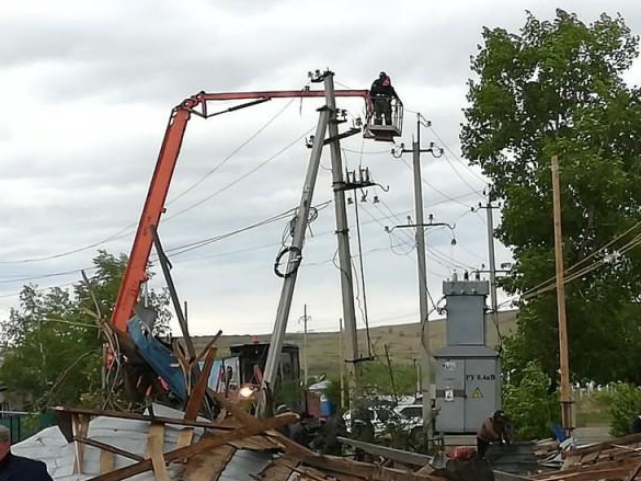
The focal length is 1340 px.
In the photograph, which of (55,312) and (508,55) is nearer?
(508,55)

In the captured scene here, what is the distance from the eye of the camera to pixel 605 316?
129ft

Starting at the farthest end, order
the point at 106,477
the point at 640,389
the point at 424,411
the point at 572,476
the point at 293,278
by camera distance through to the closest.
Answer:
the point at 640,389, the point at 424,411, the point at 293,278, the point at 572,476, the point at 106,477

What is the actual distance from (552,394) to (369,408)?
13406mm

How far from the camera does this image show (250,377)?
3059cm

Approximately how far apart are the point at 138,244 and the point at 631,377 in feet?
70.9

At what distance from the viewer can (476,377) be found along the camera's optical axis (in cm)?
3810

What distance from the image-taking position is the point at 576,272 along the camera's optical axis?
3899 cm

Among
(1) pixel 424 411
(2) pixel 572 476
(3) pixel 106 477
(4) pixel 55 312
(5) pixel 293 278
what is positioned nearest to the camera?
(3) pixel 106 477

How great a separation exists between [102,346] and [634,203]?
70.1 feet

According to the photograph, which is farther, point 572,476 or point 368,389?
point 368,389

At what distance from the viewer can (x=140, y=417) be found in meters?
16.2

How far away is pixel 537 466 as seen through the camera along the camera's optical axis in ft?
74.1

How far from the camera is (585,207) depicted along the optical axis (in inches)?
1542

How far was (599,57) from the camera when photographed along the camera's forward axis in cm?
4018

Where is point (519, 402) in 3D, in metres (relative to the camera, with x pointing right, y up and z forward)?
(6.17, -5.02, 41.29)

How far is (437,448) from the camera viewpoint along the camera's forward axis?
28.1 meters

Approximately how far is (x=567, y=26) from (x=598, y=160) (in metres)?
4.76

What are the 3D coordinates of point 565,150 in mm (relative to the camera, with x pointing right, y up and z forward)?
(7049, 2580, 38288)

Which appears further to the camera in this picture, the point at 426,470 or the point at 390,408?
the point at 390,408

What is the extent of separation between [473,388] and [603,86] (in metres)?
9.73

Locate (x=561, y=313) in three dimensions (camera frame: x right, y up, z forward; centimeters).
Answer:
(579, -176, 3202)

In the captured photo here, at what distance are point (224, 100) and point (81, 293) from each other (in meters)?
46.7
